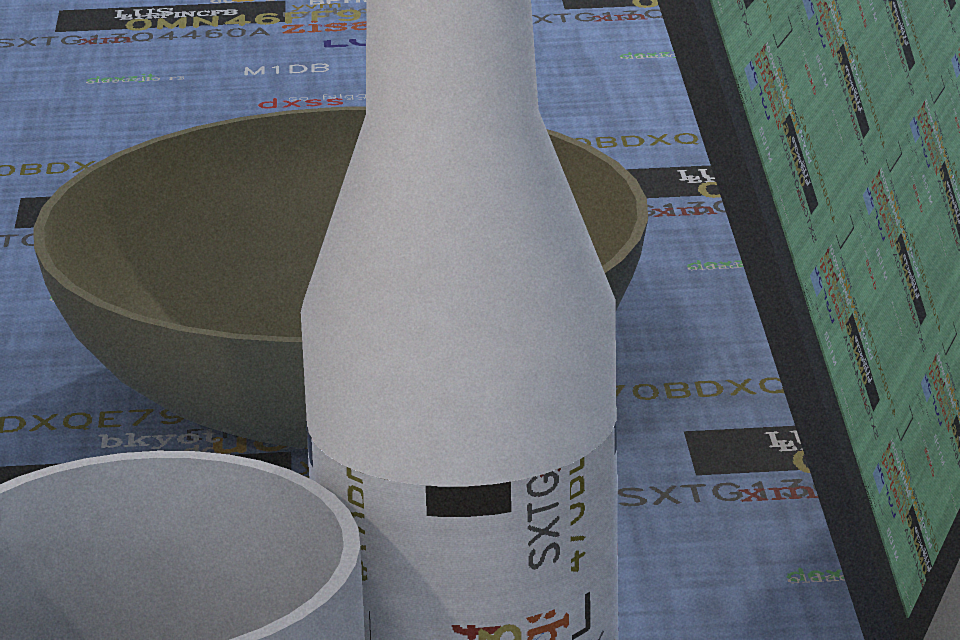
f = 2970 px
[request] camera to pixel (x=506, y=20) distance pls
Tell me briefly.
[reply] Roughly 0.532 metres.
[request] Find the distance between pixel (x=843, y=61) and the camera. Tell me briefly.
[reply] The camera is 0.714 metres from pixel (x=843, y=61).
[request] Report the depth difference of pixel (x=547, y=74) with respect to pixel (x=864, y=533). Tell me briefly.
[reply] 0.419 metres.
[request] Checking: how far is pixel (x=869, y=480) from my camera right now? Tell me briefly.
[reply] I'd say 0.679 metres.
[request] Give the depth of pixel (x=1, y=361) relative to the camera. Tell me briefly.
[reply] Roughly 0.876 metres from the viewpoint.
